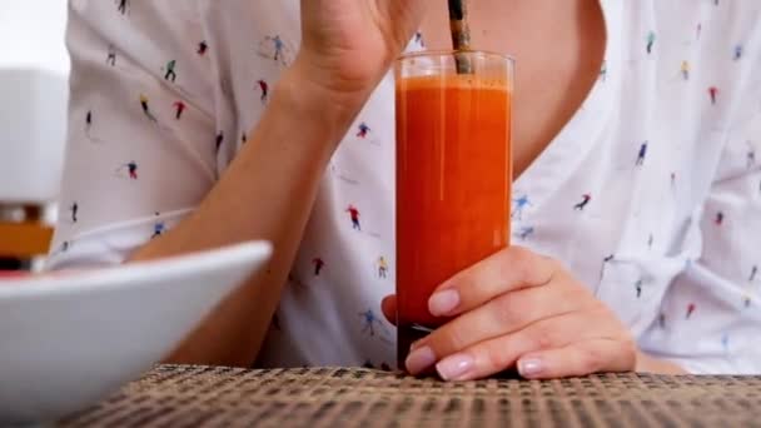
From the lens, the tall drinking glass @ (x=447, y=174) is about sixty-six centimetres away.
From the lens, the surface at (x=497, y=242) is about sixty-seven centimetres away.
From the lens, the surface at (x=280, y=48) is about eighty-seven centimetres away.
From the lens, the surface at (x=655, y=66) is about ninety centimetres away.
